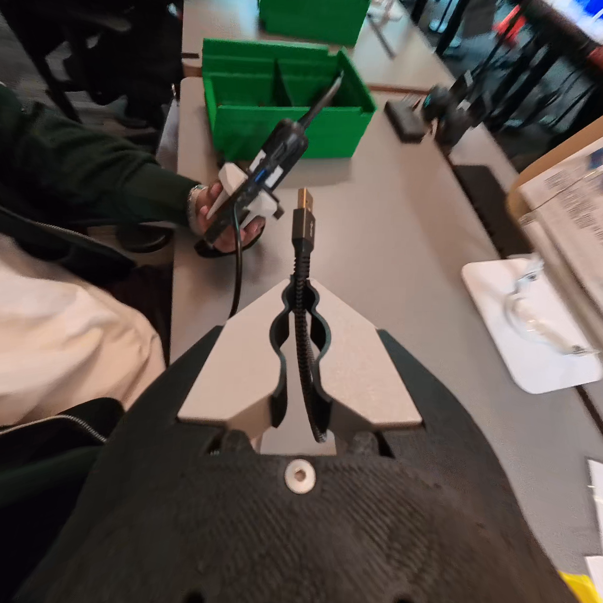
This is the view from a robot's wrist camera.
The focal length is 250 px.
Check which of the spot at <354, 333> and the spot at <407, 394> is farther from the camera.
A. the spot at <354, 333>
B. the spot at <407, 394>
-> A.
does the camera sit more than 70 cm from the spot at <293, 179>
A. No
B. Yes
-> A.
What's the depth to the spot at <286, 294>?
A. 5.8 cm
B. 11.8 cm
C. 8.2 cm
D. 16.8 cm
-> B.
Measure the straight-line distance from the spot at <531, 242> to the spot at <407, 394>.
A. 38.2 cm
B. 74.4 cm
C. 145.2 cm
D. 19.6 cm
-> A.
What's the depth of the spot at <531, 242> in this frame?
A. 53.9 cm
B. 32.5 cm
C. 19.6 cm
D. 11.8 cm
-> B.
